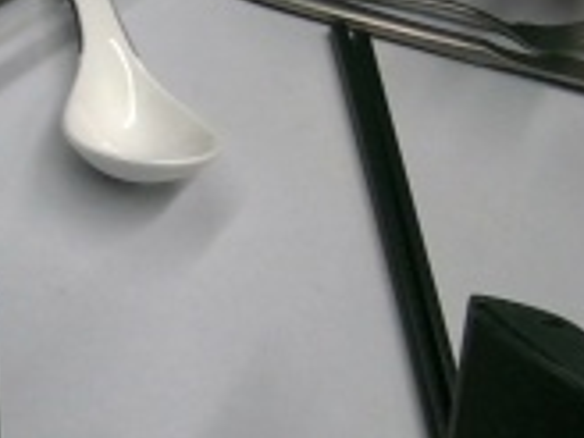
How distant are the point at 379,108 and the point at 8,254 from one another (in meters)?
0.143

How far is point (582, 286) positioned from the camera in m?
0.246

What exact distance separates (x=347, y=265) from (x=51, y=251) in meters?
0.082

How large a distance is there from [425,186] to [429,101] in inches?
2.02

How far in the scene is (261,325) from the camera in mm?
198

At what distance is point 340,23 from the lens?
31.9 cm

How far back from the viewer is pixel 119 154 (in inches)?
7.62

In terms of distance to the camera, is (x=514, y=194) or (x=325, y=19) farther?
(x=325, y=19)

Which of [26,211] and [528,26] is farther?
[528,26]

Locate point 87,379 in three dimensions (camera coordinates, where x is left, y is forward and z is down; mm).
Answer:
(47, 169, 36)

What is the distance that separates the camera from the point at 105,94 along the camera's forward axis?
0.230m

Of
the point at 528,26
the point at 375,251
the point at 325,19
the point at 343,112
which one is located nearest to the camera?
the point at 375,251

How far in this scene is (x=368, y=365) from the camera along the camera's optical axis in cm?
19.9

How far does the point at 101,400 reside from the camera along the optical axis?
16.7cm

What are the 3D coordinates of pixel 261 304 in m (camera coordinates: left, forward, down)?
(0.008, 0.202, 0.022)

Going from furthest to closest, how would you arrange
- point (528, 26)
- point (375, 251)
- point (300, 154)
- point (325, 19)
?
point (528, 26) → point (325, 19) → point (300, 154) → point (375, 251)

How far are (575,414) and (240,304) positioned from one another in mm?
128

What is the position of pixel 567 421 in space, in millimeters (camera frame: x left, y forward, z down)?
(-27, 80, 20)

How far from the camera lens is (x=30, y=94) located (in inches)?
9.32

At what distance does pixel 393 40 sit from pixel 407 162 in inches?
3.00

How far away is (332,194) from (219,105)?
5.0cm

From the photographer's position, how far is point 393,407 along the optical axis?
0.626 ft
